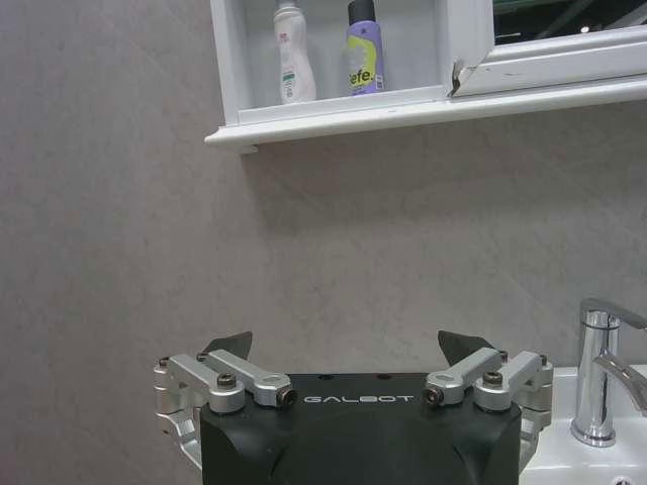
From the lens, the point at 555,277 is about 57.5 cm away.
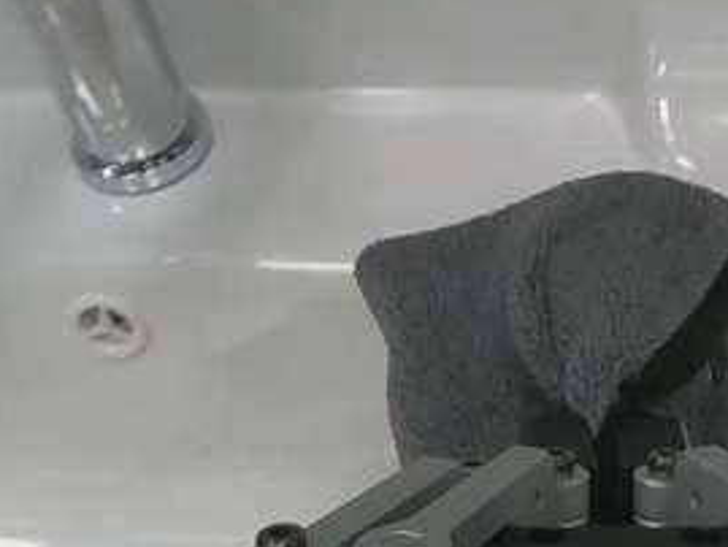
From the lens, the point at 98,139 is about 38.3 cm away.
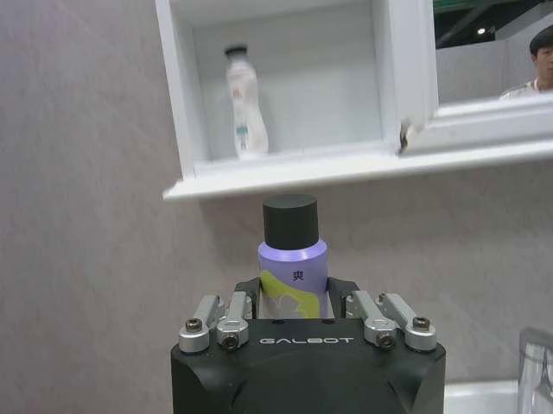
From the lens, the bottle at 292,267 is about 19.6 cm away.
